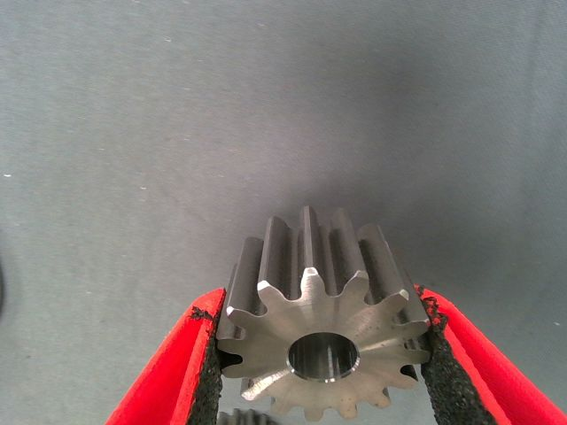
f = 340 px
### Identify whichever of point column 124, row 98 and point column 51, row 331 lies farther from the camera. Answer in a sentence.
Of point column 124, row 98 and point column 51, row 331, the one sitting further away is point column 51, row 331.

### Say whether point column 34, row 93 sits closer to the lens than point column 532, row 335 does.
yes

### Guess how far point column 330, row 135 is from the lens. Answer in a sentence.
The camera is separated from point column 330, row 135 by 12.6 centimetres.

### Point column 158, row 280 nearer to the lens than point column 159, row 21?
no

